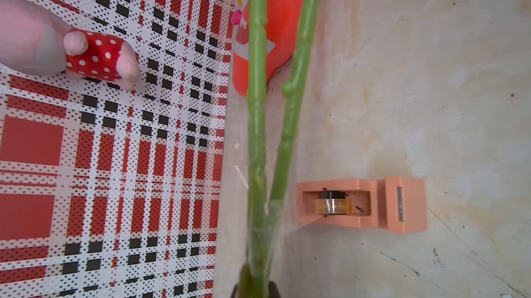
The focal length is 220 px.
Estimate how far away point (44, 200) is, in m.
0.370
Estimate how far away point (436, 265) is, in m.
0.194
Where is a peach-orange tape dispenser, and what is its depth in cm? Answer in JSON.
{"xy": [357, 203], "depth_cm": 22.1}
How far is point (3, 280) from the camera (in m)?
0.337
